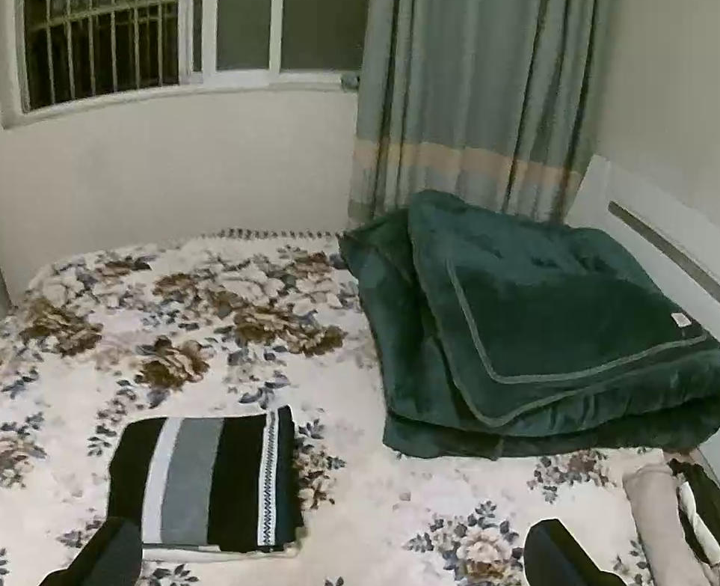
[request] Is it the point at 688,257 or the point at 63,144 that's farther from the camera?
[reply] The point at 63,144.
[request] The point at 129,260 is it farther from camera than the point at 489,170? Reply YES or NO.
[reply] NO.
[request] What's the depth of the point at 34,239 in this frame? No need to be exact. Say it as you would aloud.
[reply] One hundred fifty-nine centimetres.
[request] How much distance separates the camera from the point at 60,282? No need to be exact. Say it as you would aloud.
[reply] One hundred twenty-two centimetres.
